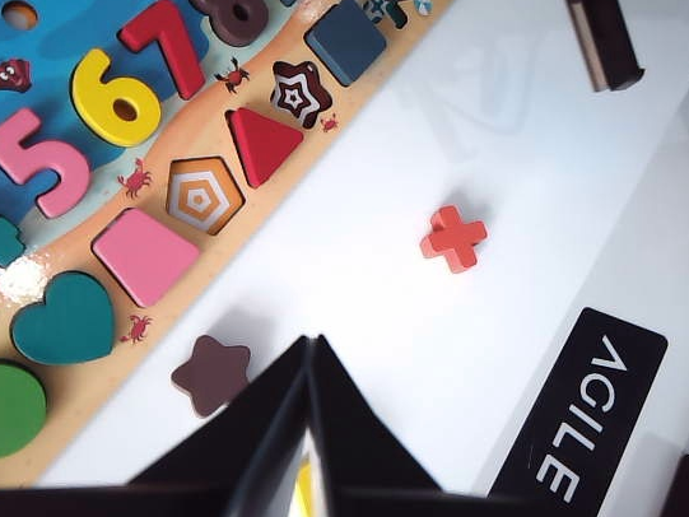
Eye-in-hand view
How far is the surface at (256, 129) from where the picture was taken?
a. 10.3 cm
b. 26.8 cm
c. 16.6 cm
b.
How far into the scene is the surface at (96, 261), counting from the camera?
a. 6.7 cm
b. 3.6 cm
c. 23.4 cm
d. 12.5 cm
c.
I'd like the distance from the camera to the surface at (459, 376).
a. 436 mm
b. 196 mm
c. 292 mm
c.
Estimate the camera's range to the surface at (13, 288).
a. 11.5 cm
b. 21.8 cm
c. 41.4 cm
b.
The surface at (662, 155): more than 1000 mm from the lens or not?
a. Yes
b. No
b.
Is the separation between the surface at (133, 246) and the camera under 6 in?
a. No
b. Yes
a.
